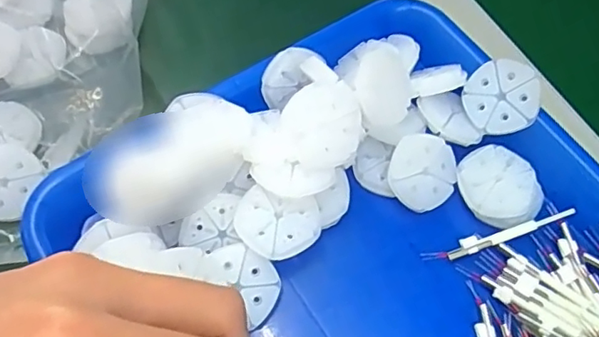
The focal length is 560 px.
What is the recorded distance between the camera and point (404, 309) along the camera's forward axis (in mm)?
271

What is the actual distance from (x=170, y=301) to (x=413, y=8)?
0.223 metres

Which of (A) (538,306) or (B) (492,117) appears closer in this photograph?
(A) (538,306)

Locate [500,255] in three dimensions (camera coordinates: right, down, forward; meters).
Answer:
(0.099, 0.043, 0.278)

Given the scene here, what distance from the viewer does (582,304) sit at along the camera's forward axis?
25.7 cm

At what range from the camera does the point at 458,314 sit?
0.267 meters

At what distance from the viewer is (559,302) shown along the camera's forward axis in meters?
0.261

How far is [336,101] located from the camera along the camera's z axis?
263mm

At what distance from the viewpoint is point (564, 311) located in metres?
0.257

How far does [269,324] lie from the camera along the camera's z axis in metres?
0.267

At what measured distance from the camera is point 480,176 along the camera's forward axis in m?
0.284

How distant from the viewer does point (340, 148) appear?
0.261m

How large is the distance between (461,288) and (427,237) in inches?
1.15

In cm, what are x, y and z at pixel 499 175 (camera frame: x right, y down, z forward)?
(10.1, 0.3, 28.4)

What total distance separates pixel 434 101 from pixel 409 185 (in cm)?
5.3

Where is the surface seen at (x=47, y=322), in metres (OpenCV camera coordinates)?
(-0.067, 0.041, 0.151)

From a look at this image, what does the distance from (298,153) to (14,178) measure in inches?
5.75

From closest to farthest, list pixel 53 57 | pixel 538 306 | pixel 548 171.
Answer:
pixel 538 306, pixel 548 171, pixel 53 57

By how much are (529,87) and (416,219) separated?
8.7 cm

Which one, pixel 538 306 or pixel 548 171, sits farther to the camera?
pixel 548 171

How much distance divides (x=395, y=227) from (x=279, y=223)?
65 millimetres

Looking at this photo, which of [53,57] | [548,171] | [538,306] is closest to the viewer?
[538,306]

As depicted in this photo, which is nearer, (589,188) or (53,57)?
(589,188)
